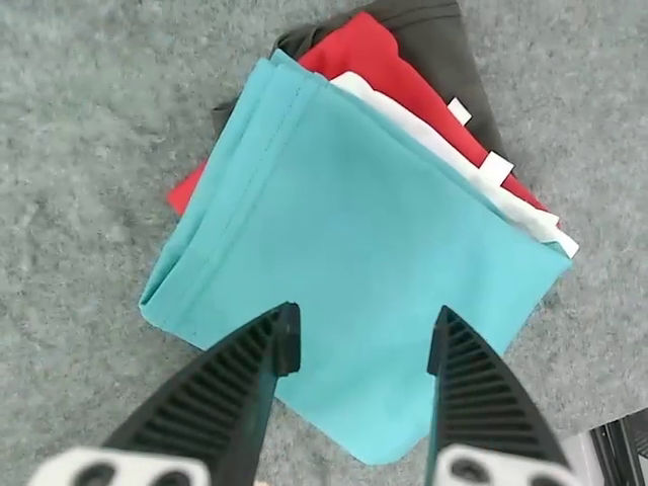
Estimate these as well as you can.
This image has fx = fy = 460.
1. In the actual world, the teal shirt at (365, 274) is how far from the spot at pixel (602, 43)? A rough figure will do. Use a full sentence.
The estimated distance from the spot at pixel (602, 43) to the teal shirt at (365, 274) is 24 centimeters.
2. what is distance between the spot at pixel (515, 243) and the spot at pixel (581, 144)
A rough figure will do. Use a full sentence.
The direct distance between the spot at pixel (515, 243) and the spot at pixel (581, 144) works out to 15 centimeters.
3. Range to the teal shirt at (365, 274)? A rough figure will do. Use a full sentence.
Measured from the camera, the teal shirt at (365, 274) is 21 centimeters away.
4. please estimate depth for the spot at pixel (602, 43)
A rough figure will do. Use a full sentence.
The camera is separated from the spot at pixel (602, 43) by 30 centimeters.
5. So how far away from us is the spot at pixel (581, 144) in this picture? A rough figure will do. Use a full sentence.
The camera is separated from the spot at pixel (581, 144) by 30 centimeters.
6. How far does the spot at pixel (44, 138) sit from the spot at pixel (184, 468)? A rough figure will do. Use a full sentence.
The estimated distance from the spot at pixel (44, 138) to the spot at pixel (184, 468) is 24 centimeters.
